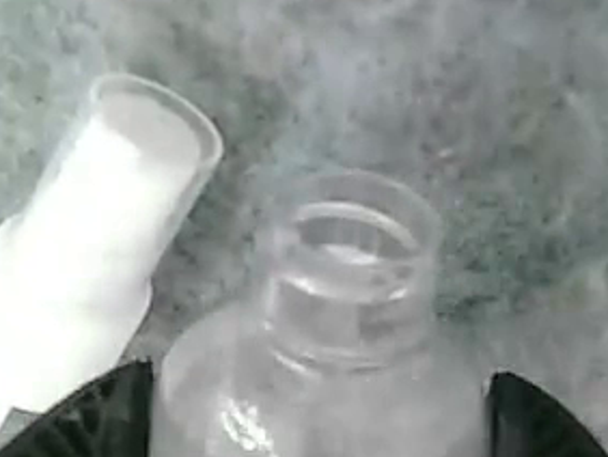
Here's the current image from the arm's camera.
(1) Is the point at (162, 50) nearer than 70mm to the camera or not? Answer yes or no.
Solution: No.
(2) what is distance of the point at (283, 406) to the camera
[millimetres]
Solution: The camera is 118mm from the point at (283, 406).
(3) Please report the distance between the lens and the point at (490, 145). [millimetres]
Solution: Maybe 123mm.
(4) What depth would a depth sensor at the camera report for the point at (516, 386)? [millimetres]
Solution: Around 132mm.
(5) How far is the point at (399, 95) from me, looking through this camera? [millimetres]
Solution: About 121mm.
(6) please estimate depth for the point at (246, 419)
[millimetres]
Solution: Its depth is about 118mm.
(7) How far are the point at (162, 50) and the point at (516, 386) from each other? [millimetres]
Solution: ~65mm
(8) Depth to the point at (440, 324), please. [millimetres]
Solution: It's 133mm away.
